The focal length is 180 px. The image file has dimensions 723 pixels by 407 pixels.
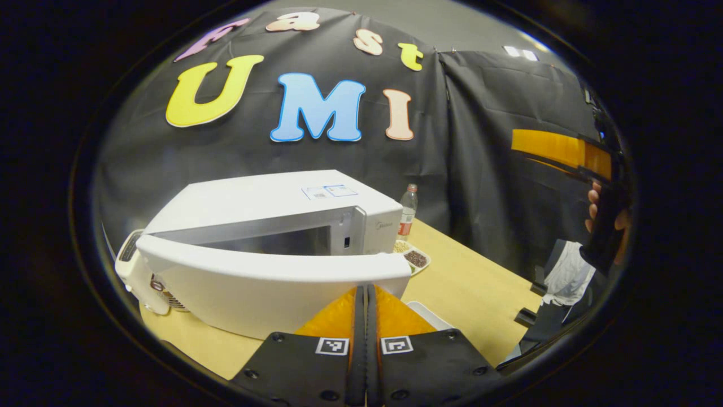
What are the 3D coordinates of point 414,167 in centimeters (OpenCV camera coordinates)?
(26.7, -22.8, 85.4)

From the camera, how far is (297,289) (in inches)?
4.92

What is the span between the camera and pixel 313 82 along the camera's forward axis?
48.7 centimetres

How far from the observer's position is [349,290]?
0.434ft

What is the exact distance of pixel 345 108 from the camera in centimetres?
58.8

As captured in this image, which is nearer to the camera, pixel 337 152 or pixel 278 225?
pixel 278 225

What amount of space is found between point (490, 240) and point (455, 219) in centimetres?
29.1

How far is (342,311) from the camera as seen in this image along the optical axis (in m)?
0.101

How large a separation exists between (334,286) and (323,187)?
235mm

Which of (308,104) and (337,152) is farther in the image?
(337,152)

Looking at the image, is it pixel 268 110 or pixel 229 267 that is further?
pixel 268 110

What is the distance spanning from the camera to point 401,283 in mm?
148

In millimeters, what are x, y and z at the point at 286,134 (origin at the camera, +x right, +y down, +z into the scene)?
(-247, -279, 521)

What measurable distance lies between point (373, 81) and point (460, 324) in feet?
3.261

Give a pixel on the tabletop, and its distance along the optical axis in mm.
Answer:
(479, 294), 380 mm

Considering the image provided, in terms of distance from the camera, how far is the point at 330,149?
2.064 ft

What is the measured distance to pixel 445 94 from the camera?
0.773 metres

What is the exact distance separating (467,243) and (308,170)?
3.166 ft
